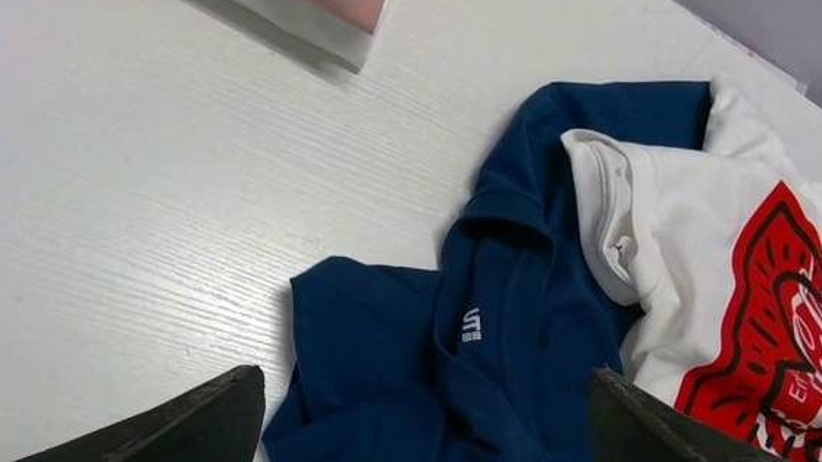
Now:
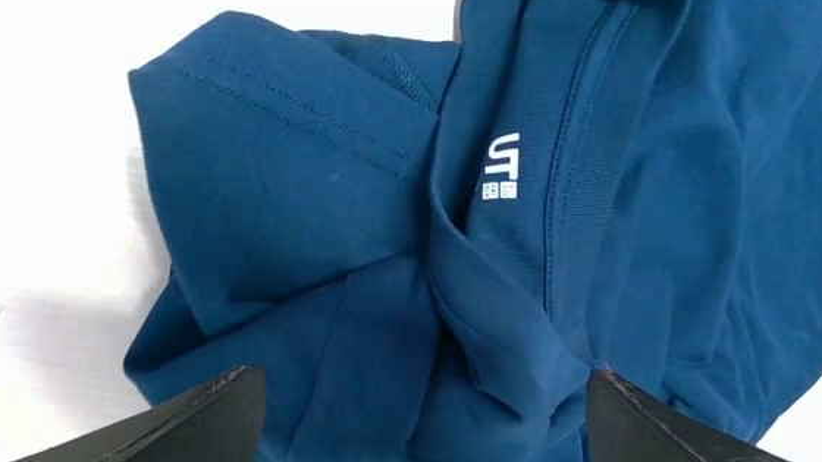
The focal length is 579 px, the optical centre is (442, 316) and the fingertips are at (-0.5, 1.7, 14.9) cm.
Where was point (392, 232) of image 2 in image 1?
[412, 369]
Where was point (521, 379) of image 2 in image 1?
[499, 433]
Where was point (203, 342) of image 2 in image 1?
[308, 424]
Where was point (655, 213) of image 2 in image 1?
[564, 352]
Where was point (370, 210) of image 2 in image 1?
[400, 355]
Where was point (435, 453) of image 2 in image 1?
out of view
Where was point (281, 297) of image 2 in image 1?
[352, 402]
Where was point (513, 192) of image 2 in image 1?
[479, 336]
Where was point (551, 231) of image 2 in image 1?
[504, 357]
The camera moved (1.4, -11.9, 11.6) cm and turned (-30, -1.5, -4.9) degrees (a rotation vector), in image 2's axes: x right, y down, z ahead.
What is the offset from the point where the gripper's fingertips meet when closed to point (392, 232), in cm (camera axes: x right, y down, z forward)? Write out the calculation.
Match in image 1: (412, 369)
Lens distortion: small
Without the rotation = (412, 369) rotated by (30, 1.5, 4.9) degrees = (435, 47)
Parallax in y = 47 − 232 = -185 px
Pixels from centre = 47 − 316 = -269 px
Depth = (focal length × move down − pixels from centre × move ahead) / parallax = (579 × (-11.9) − (-269) × 11.6) / (-185) = (-6890.1 − (-3120.4)) / (-185) = -3769.7 / (-185) = 20.4 cm
Right of the camera = (x − centre x) × depth / focal length = (392 − 442) × 20.4 / 579 = -1.8 cm
Down from the camera = (y − centre y) × depth / focal length = (232 − 316) × 20.4 / 579 = -3.0 cm
From the fingertips = (right, down, depth) − fingertips = (-1.8, -3.0, 20.4) − (-0.5, 1.7, 14.9) = (-1.3, -4.7, 5.5) cm
Between the fingers? no
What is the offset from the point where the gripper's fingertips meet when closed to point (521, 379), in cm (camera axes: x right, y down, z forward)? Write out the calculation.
Match in image 1: (499, 433)
Lens distortion: small
Without the rotation = (499, 433) rotated by (30, 1.5, 4.9) degrees = (520, 127)
Parallax in y = 127 − 379 = -252 px
Pixels from centre = 127 − 316 = -189 px
Depth = (focal length × move down − pixels from centre × move ahead) / parallax = (579 × (-11.9) − (-189) × 11.6) / (-252) = (-6890.1 − (-2192.4)) / (-252) = -4697.7 / (-252) = 18.6 cm
Right of the camera = (x − centre x) × depth / focal length = (521 − 442) × 18.6 / 579 = 2.5 cm
Down from the camera = (y − centre y) × depth / focal length = (379 − 316) × 18.6 / 579 = 2.0 cm
From the fingertips = (right, down, depth) − fingertips = (2.5, 2.0, 18.6) − (-0.5, 1.7, 14.9) = (3.0, 0.3, 3.7) cm
Between the fingers? no
